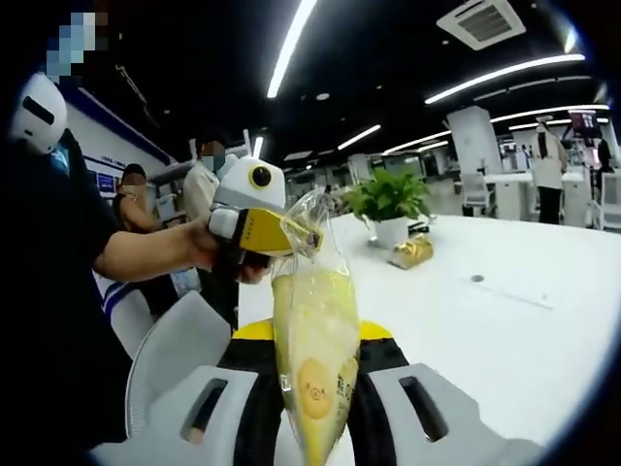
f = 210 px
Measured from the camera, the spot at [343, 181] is 516 centimeters away.
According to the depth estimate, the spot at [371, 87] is 313 centimeters from the camera.
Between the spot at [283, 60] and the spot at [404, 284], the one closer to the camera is the spot at [404, 284].
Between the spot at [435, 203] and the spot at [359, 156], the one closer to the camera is the spot at [435, 203].
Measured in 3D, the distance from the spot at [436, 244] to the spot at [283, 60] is 246 centimeters.
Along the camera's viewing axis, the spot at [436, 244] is 71 centimeters out.
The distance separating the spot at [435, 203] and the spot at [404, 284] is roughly 453 centimeters.
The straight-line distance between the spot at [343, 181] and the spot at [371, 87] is 253 centimeters.
